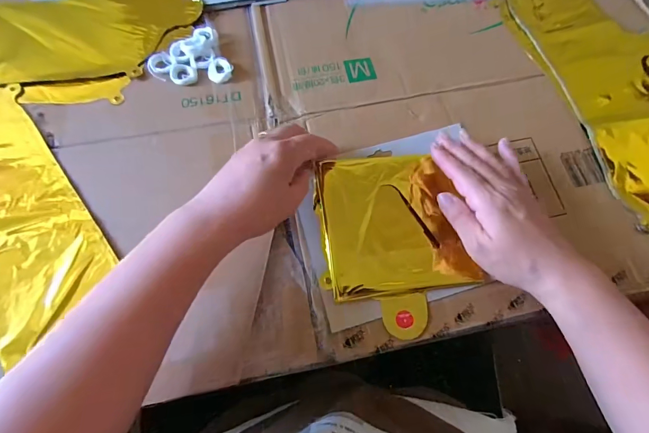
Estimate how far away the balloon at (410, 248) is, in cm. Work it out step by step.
Edges: (404, 155), (404, 340)
Real size ≈ 17.7 cm
Size in pixels = 340 − 155 = 185 px
Focal length ≈ 370 px
Distance = focal length × real size / size in pixels = 370 × 17.7 / 185 = 35.4 cm
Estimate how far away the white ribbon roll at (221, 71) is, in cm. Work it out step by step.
Edges: (220, 56), (220, 83)
Real size ≈ 3.0 cm
Size in pixels = 83 − 56 = 27 px
Distance = focal length × real size / size in pixels = 370 × 3.0 / 27 = 41.1 cm
